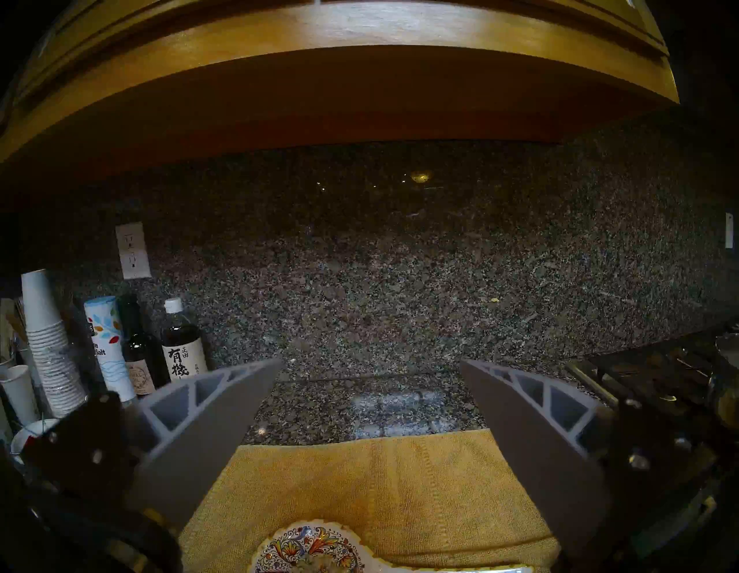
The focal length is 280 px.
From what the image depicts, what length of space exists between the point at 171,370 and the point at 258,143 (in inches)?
16.74

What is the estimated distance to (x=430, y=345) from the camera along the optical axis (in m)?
0.56

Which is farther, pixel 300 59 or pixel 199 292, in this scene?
pixel 199 292

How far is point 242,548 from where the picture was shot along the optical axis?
0.23m

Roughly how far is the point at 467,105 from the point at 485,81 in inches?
3.18

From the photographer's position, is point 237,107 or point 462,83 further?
point 237,107

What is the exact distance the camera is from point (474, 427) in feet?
1.35

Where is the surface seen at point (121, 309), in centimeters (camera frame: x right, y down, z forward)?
(-46.9, 4.2, 46.7)

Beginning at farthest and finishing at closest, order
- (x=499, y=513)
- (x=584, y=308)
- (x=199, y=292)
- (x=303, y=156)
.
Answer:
(x=584, y=308) > (x=199, y=292) > (x=303, y=156) > (x=499, y=513)

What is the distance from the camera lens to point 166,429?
0.213ft

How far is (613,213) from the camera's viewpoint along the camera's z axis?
522 mm

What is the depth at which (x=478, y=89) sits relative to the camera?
298mm

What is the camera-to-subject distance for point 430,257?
0.53m

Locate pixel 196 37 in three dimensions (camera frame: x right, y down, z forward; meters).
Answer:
(-0.154, -0.224, 0.195)

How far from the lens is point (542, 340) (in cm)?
57.4

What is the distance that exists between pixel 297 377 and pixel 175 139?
0.48 metres

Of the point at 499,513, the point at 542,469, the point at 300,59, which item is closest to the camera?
the point at 542,469

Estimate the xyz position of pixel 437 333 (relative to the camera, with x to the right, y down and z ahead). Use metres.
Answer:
(0.139, 0.091, 0.560)

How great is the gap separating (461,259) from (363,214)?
205 millimetres

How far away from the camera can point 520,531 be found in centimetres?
23.6

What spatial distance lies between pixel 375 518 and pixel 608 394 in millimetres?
454

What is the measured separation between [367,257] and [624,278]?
0.58 meters

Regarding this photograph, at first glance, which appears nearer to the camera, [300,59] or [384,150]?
[300,59]
